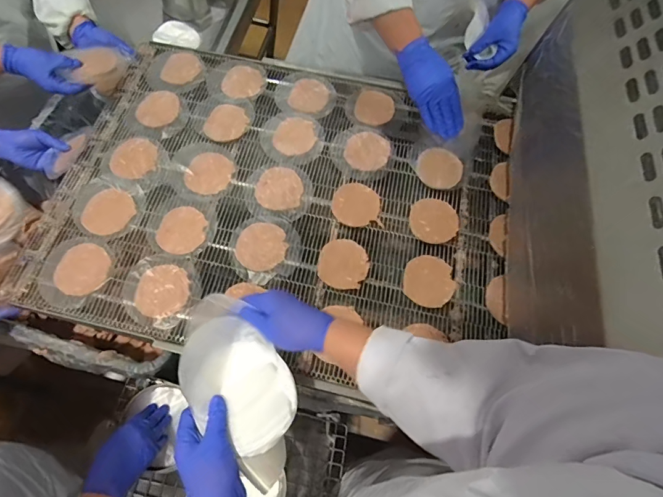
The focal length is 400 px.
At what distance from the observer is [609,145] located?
51.8 centimetres

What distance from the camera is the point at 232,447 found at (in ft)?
1.474

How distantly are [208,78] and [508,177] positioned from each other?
2.019 feet

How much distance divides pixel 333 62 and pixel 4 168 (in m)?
0.807

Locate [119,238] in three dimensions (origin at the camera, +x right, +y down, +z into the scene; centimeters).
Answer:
(-35.6, -1.7, 64.0)

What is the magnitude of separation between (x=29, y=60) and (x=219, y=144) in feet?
1.238

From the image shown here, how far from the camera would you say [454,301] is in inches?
26.30

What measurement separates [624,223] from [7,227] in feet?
2.936

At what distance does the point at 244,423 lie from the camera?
46.7 centimetres

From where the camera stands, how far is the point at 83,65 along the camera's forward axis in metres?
0.742

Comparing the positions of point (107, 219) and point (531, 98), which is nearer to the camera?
point (107, 219)

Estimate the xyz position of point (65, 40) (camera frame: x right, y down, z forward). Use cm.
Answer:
(-61.9, -48.5, 87.7)

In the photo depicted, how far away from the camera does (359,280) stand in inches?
26.03

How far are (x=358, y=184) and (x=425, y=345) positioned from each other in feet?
1.187

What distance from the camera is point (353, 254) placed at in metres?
0.677

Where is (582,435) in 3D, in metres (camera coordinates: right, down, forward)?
(0.151, 0.113, 0.259)

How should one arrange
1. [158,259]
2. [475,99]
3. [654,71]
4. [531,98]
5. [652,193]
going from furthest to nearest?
[475,99]
[531,98]
[158,259]
[654,71]
[652,193]

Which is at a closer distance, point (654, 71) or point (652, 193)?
point (652, 193)

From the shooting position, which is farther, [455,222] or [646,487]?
[455,222]

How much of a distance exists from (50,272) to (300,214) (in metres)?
0.420

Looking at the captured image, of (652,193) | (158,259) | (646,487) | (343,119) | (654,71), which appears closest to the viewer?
(646,487)

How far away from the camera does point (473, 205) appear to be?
0.759 metres

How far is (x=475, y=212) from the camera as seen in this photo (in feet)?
2.475
